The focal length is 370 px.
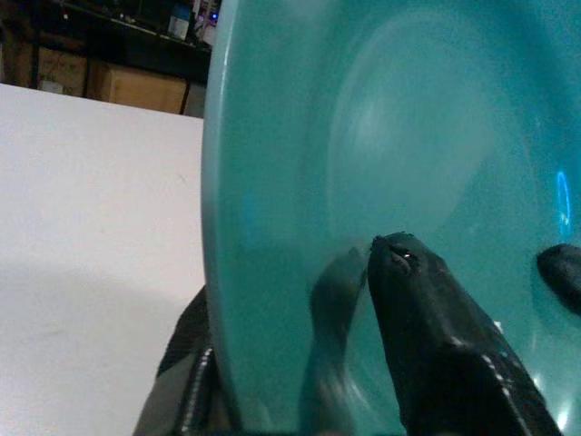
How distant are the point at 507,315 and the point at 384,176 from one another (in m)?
0.078

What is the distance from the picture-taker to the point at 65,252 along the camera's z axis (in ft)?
0.964

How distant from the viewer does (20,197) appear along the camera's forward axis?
13.08 inches

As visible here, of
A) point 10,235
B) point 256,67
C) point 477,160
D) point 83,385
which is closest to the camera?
point 256,67

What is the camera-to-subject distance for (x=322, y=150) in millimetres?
91

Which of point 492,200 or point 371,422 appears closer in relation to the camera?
point 371,422

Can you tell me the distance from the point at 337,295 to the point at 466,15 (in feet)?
0.335

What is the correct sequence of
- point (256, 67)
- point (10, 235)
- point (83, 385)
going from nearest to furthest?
1. point (256, 67)
2. point (83, 385)
3. point (10, 235)

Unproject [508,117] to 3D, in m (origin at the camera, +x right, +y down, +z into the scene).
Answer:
(0.082, -0.039, 0.141)

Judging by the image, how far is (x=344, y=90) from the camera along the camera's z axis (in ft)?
0.313

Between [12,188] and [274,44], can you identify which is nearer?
[274,44]

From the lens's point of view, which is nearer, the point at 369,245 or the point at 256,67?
the point at 256,67

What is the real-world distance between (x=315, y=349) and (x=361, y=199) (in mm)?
42

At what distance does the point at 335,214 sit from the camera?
0.096 metres

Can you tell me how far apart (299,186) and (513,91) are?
109mm

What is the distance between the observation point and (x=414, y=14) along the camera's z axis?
0.109m

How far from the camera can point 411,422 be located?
6.9 cm

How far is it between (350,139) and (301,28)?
0.112 ft

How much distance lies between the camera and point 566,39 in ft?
0.463

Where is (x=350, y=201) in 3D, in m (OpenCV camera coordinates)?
(0.015, -0.005, 0.100)

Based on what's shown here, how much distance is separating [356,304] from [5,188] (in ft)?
1.213

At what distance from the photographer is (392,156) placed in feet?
0.359

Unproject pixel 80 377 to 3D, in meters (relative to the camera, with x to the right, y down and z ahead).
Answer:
(-0.126, 0.094, 0.216)
